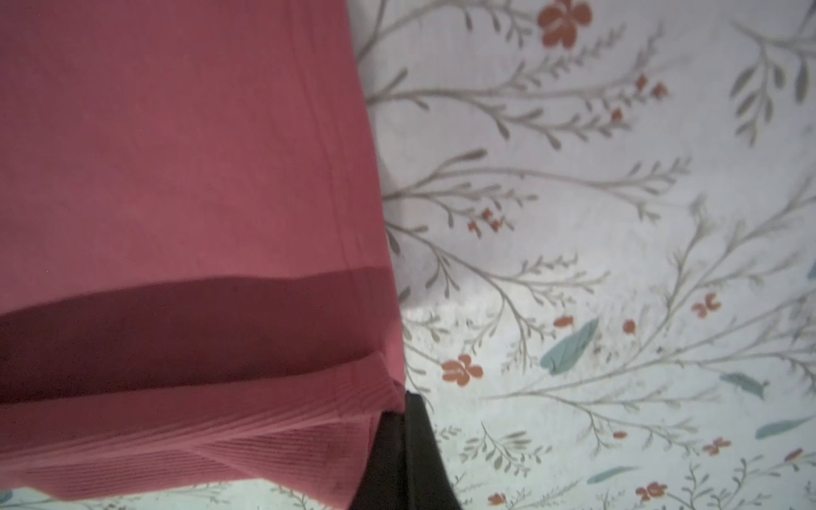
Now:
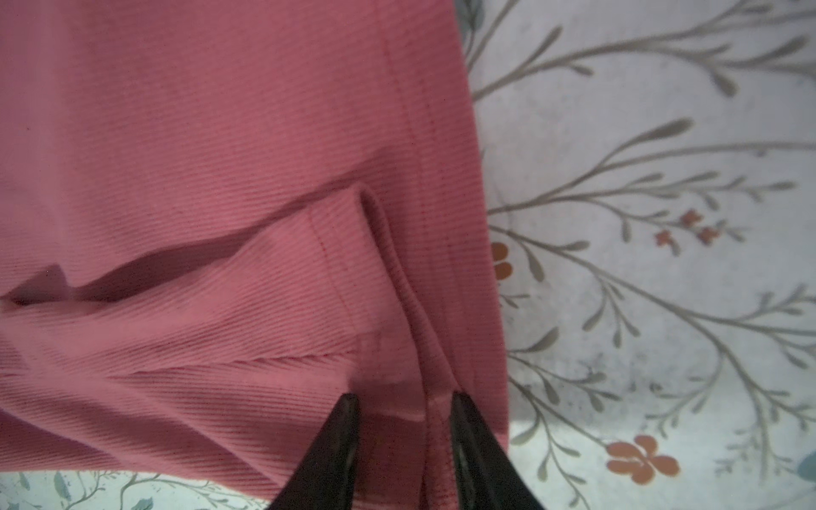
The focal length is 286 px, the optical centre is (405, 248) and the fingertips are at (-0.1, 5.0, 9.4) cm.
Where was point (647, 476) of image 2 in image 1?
[465, 380]
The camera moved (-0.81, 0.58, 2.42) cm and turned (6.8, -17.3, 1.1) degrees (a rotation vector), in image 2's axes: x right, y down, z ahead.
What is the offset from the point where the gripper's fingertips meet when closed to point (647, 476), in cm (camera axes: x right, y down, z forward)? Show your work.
In image 1: (465, 380)
Lens distortion: small
Corrected for the turn = (465, 380) rotated by (-6.8, 17.3, -1.1) degrees = (577, 442)
Disparity in x = 577 − 647 = -70 px
Pixels from centre = 577 − 405 = 172 px
Depth = (focal length × move right − pixels from centre × move ahead) / disparity = (286 × (-0.81) − 172 × 2.42) / (-70) = (-231.66 − 416.24) / (-70) = -647.9 / (-70) = 9.3 cm
Right of the camera ≈ 7.9 cm
Down from the camera ≈ 6.9 cm
Offset = (right, down, depth) − fingertips = (7.9, 6.9, 9.3) − (-0.1, 5.0, 9.4) = (8.0, 1.9, -0.1) cm
If I closed now, would that point be between the fingertips? no
